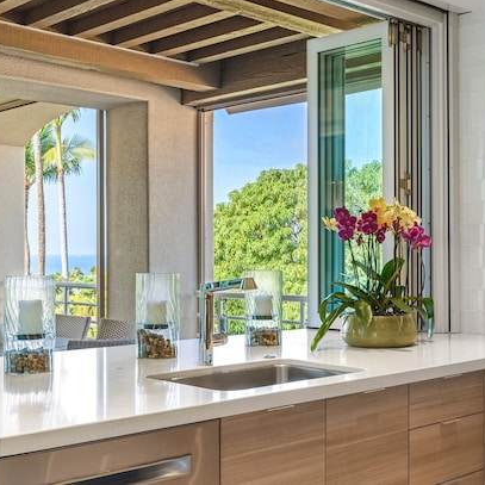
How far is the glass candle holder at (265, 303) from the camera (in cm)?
292.2
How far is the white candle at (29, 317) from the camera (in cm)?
217.8
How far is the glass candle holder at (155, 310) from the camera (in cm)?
254.3
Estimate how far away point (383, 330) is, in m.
2.902
